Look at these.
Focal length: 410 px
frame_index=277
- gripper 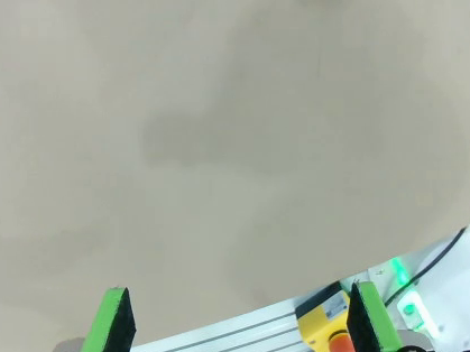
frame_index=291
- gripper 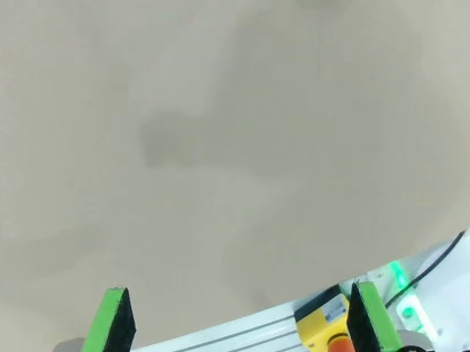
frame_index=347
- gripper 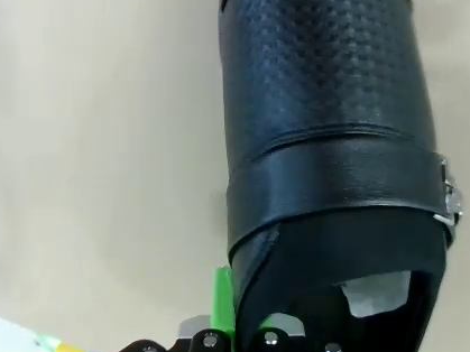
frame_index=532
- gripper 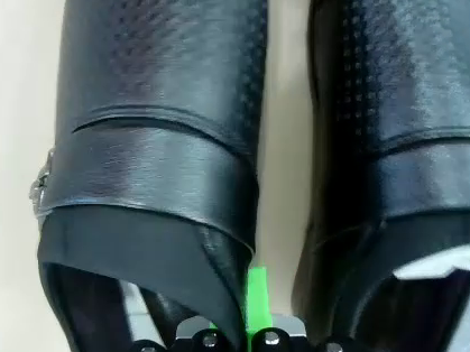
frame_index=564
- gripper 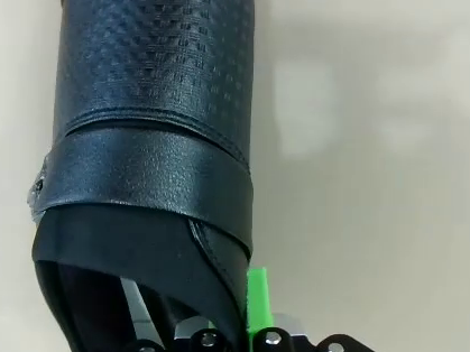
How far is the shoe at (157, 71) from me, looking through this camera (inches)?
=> 4.3 in.
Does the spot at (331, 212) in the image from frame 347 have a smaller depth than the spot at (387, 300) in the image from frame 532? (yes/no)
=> Yes.
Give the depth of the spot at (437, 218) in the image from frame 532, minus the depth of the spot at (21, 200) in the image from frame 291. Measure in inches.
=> -6.1 in.
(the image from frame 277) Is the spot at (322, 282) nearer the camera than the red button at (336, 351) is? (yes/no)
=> Yes.
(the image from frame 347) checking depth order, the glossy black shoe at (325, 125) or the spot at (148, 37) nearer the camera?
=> The glossy black shoe at (325, 125).
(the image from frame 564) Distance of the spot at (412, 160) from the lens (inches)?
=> 7.1 in.
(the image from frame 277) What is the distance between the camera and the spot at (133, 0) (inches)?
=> 8.7 in.
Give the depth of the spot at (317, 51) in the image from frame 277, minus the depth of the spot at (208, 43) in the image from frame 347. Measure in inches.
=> 1.5 in.
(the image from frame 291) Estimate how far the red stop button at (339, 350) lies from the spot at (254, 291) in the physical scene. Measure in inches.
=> 7.6 in.
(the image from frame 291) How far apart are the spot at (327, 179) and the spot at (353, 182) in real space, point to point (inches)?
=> 0.8 in.
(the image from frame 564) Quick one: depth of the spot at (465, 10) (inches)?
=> 6.2 in.
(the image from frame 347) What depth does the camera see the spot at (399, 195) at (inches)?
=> 3.9 in.
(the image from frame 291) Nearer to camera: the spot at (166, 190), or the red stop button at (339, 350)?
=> The spot at (166, 190).
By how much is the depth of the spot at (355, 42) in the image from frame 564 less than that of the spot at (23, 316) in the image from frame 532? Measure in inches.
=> 2.1 in.
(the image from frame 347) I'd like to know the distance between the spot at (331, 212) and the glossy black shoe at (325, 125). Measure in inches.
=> 1.0 in.
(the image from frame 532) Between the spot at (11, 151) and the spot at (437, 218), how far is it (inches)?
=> 7.7 in.
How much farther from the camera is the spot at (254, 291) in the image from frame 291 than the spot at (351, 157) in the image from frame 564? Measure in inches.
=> 5.3 in.
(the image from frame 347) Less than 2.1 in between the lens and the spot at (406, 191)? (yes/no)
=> No.
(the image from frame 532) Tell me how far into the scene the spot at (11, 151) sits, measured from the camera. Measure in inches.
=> 7.4 in.
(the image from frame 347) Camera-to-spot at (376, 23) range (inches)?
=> 4.6 in.
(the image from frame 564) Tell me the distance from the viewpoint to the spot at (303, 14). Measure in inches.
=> 6.8 in.
